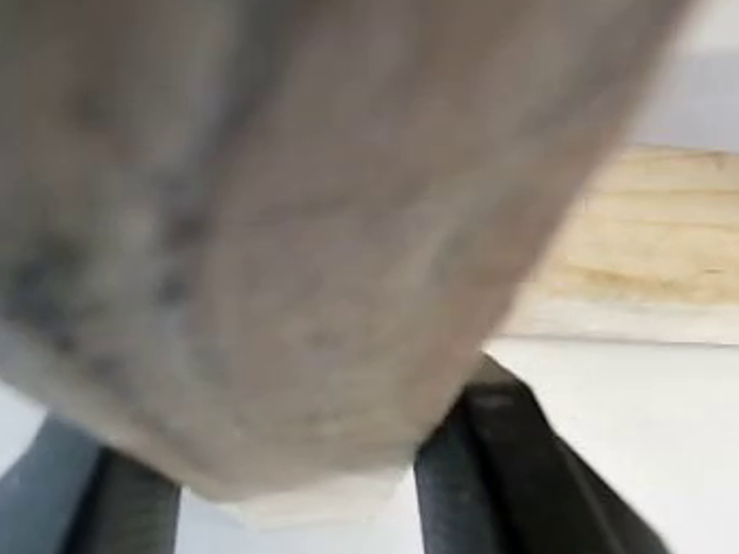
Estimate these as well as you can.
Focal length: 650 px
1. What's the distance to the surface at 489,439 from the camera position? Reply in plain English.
The camera is 6.6 cm from the surface at 489,439.
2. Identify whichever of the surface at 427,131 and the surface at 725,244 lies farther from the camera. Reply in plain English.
It would be the surface at 725,244.
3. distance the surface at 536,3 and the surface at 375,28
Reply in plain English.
It's about 1.5 cm.
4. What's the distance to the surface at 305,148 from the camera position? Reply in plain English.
I'd estimate 5.9 cm.
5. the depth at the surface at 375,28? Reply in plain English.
I'd estimate 5.3 cm.
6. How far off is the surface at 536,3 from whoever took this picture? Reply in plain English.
5.7 cm, roughly.
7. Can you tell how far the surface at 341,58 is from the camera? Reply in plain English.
Around 5.4 cm.
